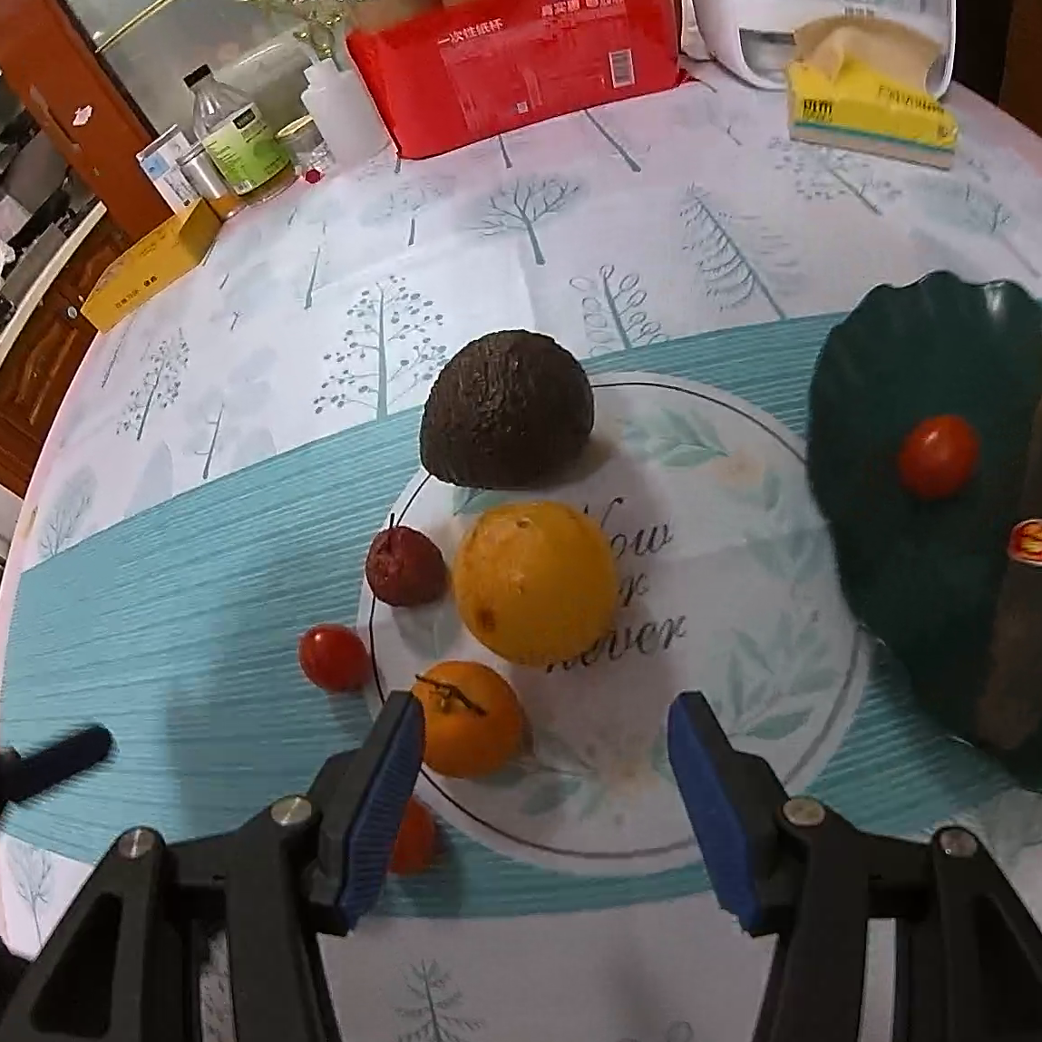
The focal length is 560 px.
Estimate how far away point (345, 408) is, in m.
0.275
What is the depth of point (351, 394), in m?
0.279
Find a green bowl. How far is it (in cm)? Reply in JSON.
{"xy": [933, 345], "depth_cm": 19.4}
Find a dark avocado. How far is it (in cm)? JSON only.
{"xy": [510, 407], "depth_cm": 18.3}
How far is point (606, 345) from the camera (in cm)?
25.0
